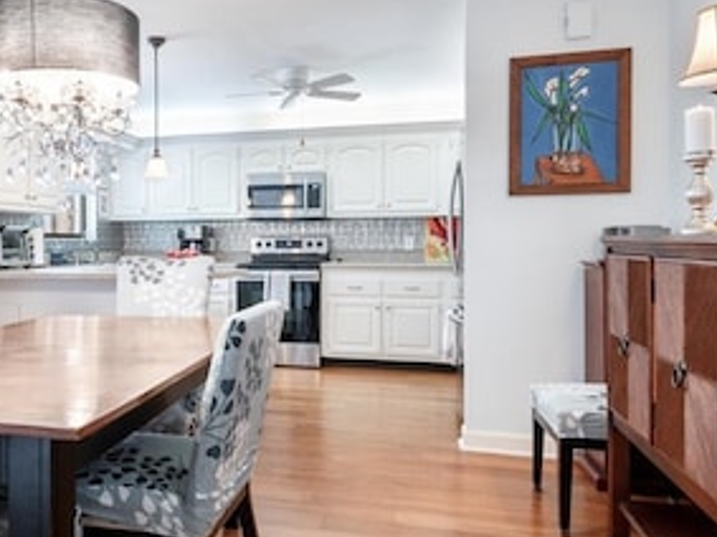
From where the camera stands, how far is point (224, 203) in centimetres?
652

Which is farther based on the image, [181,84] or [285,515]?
[181,84]

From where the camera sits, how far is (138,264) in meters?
3.40

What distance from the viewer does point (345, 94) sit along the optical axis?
4.67 meters

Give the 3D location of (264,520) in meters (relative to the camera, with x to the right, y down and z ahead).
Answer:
(-0.39, 0.98, 2.65)

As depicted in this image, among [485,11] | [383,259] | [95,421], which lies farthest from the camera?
[383,259]

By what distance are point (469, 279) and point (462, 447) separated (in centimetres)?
87

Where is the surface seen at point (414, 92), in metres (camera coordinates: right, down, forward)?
(0.40, -1.48, 5.71)

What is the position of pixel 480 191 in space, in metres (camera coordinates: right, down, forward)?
(0.58, -0.41, 3.64)

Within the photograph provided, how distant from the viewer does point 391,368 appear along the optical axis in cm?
605

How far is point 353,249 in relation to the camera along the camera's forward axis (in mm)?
6805

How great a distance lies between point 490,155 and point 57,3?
2.39m

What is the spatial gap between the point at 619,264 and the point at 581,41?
5.23 ft

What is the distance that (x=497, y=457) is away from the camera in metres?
3.62

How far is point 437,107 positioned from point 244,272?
7.28 feet

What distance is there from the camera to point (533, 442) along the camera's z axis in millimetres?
3298

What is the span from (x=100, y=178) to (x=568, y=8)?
95.8 inches

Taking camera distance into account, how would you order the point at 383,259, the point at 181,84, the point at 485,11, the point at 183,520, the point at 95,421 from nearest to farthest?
the point at 95,421, the point at 183,520, the point at 485,11, the point at 181,84, the point at 383,259

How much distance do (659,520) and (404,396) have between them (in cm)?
258

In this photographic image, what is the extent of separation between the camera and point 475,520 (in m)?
2.79

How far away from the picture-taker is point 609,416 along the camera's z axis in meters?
2.57

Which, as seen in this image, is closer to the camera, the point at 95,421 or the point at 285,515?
the point at 95,421

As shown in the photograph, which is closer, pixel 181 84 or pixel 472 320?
pixel 472 320
